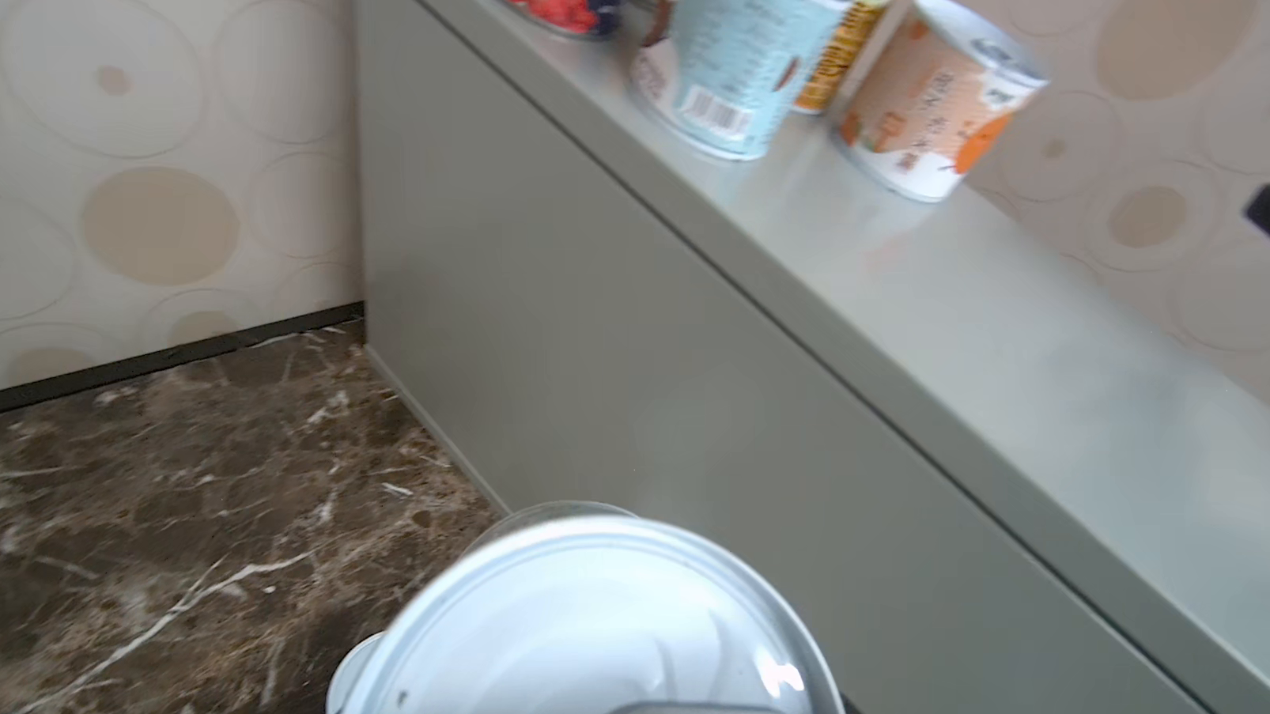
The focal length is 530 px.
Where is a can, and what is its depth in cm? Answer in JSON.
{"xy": [954, 77], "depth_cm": 24.4}
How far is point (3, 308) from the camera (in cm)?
40.3
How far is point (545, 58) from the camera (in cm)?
23.7
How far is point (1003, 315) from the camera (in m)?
0.241
